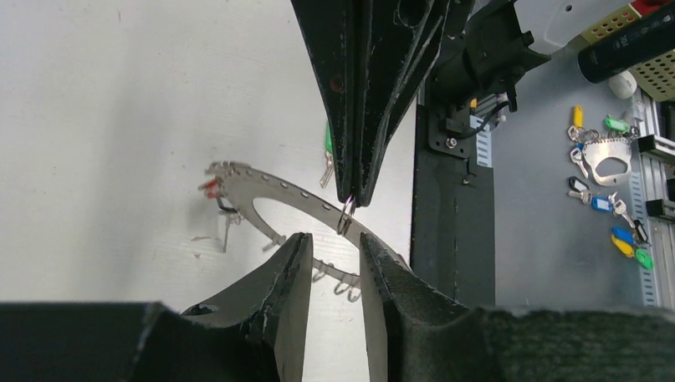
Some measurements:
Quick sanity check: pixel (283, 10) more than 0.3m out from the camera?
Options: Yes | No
Yes
